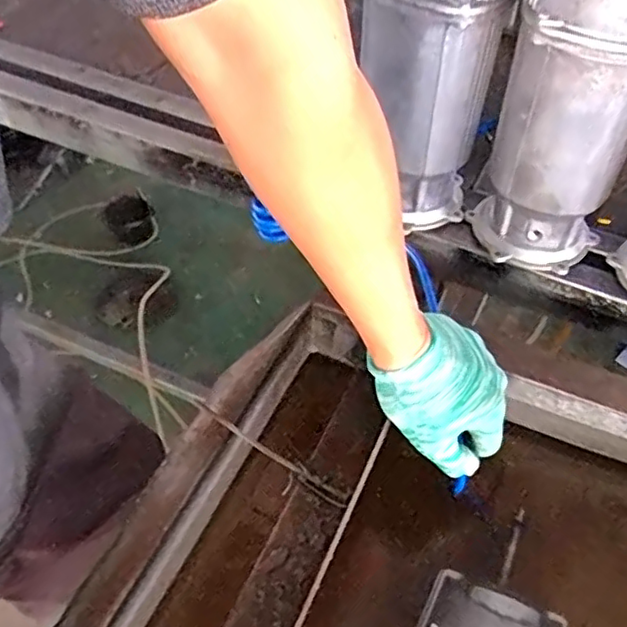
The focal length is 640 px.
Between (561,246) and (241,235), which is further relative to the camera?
(241,235)

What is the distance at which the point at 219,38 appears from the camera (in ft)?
0.990

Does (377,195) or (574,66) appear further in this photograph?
(574,66)

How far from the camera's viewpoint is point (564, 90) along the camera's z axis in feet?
1.691

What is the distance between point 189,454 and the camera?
1.682ft

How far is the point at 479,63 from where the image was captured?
22.09 inches

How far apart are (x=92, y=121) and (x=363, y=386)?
46.9cm

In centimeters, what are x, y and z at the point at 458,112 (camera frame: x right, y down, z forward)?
(13.6, -18.7, 59.5)

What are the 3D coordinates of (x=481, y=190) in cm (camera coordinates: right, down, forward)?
(19.5, -14.3, 73.3)

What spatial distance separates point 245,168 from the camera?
37.1 centimetres

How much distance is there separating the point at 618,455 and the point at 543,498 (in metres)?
0.083

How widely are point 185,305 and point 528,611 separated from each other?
4.640 ft

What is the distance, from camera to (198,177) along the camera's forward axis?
2.556 feet

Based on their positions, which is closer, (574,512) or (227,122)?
(227,122)

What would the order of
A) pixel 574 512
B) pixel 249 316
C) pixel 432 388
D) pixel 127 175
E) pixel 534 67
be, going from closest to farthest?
pixel 432 388, pixel 534 67, pixel 574 512, pixel 249 316, pixel 127 175

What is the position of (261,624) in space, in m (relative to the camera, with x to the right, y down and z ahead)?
(-0.034, 0.208, 0.424)

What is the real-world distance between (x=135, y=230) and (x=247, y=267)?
384 mm

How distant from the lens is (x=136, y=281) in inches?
68.09

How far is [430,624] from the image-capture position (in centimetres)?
50.7

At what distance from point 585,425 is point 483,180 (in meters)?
0.307

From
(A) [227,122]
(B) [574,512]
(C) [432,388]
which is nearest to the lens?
(A) [227,122]

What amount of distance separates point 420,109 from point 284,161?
0.293 meters

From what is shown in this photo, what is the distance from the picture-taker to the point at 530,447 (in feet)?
2.006
